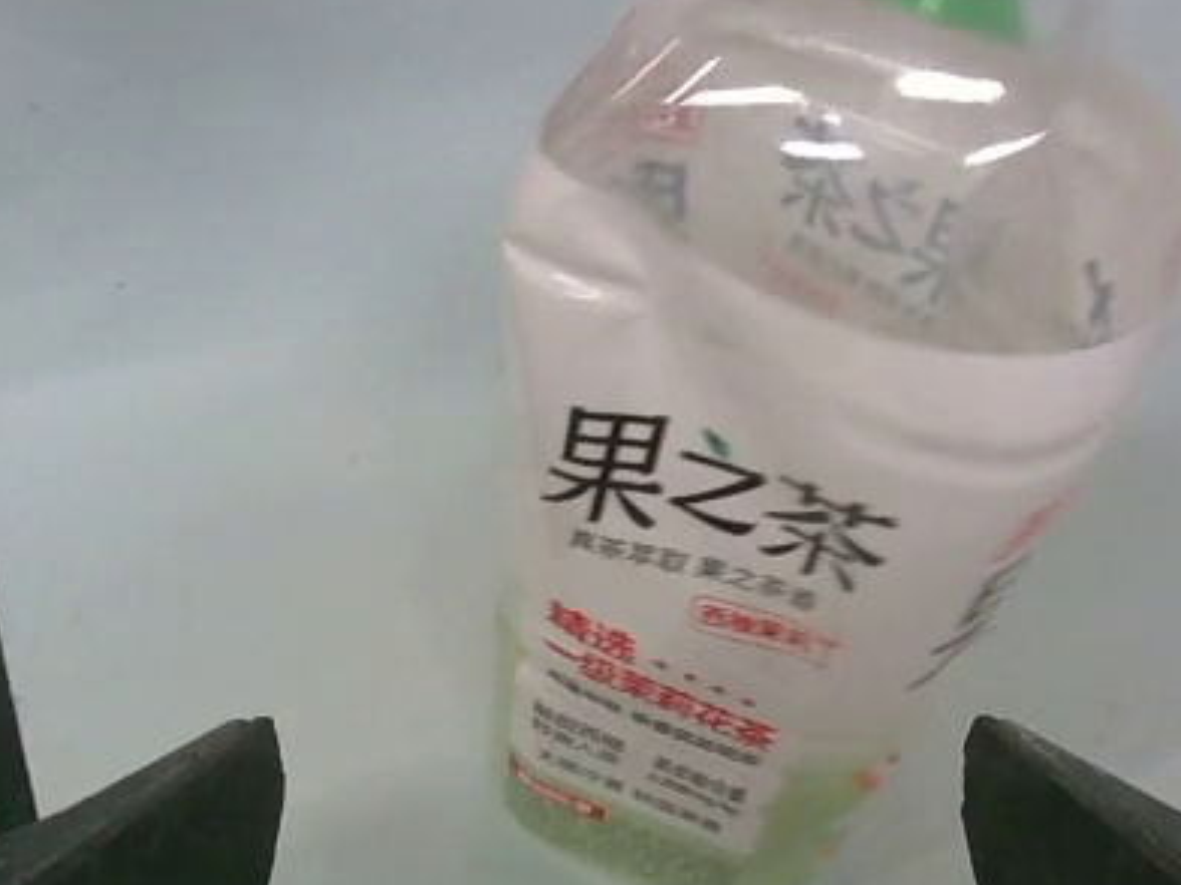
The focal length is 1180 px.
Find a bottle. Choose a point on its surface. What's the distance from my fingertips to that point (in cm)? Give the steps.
Where the fingertips would meet: at (615, 748), depth ~ 14.9 cm
Bottle: at (721, 606), depth ~ 17.6 cm
Ahead = object depth - fingertip depth = 17.6 - 14.9 = 2.7 cm
Right of the fingertips ~ 1.6 cm
Down from the fingertips ~ -1.8 cm
Total distance = sqrt(ahead**2 + right**2 + down**2) = sqrt(2.7**2 + 1.6**2 + (-1.8)**2) = 3.6 cm
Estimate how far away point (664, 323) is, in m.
0.144
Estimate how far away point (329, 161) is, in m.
0.414
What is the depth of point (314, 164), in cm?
41.2
